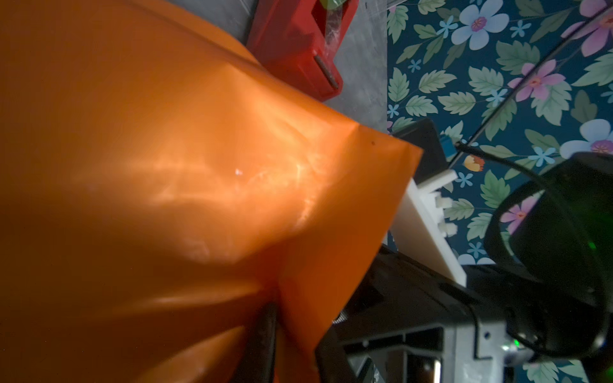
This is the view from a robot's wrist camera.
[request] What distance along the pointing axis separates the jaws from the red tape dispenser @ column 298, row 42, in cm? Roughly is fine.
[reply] Approx. 10 centimetres.
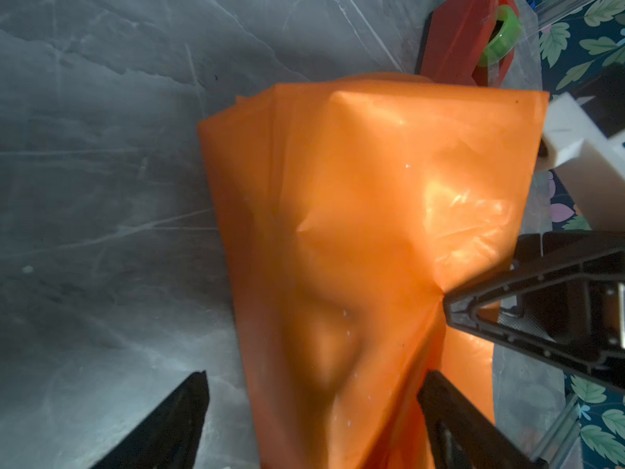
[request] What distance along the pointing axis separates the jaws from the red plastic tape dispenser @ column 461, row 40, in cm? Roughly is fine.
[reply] Approx. 22 centimetres.
